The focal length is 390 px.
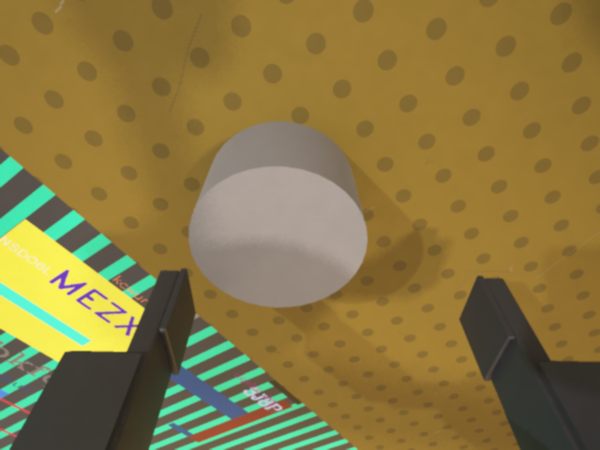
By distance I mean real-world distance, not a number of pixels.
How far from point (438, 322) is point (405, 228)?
0.05m

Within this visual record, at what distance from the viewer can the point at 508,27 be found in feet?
0.30

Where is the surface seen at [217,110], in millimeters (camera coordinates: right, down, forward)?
(-22, -30, 102)

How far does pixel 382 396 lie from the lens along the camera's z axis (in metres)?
0.18

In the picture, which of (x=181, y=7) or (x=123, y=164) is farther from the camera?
(x=123, y=164)

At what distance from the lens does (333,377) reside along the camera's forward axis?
0.17m

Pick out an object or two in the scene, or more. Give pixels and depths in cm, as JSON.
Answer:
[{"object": "cylinder", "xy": [278, 217], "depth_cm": 9.1}]

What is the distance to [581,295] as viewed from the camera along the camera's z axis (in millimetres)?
144

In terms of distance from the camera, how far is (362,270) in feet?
0.45

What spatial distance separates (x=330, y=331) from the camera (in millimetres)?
155

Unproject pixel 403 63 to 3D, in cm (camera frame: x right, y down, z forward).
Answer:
(2.6, -4.0, 9.6)

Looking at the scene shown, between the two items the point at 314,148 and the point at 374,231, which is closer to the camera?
the point at 314,148

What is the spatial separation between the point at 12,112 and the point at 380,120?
9.7 cm

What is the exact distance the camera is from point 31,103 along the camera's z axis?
101 mm

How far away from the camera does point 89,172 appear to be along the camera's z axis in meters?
0.11

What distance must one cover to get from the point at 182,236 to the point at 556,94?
114 mm

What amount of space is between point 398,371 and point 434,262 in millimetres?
63

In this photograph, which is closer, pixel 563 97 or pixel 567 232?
pixel 563 97
